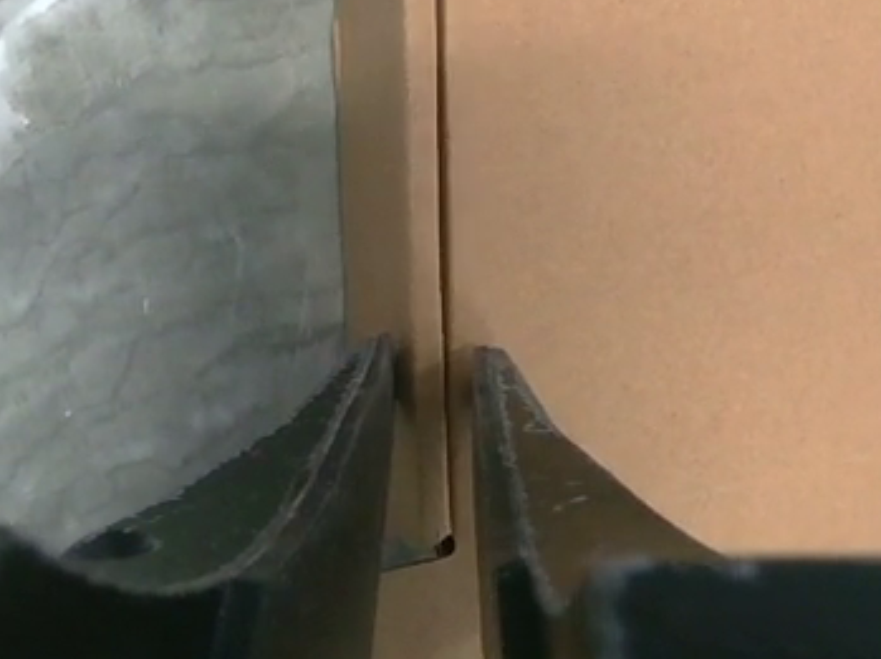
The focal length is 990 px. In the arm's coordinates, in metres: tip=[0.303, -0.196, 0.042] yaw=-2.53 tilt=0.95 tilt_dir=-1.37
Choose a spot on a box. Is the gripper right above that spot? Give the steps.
Box: at (758, 51)
Spot straight below the gripper: (432, 366)
Error right in the picture ≈ 0.061 m
Error up in the picture ≈ 0.052 m
Picture right, in the arm's axes = (cos(yaw), sin(yaw)) = (cos(-2.53), sin(-2.53)) = (-0.819, -0.574)
Picture up, in the arm's axes = (-sin(yaw), cos(yaw)) = (0.574, -0.819)
Move = error right × picture right + error up × picture up = 0.061 × (-0.819, -0.574) + 0.052 × (0.574, -0.819) = (-0.020, -0.078) m
Goal = tip + move = (0.303, -0.196) + (-0.020, -0.078) = (0.283, -0.274) m
Length of the move = √((-0.020)² + (-0.078)²) = 0.081 m
Lined up (within 0.02 m)? 0.081 ≥ 0.02, so no
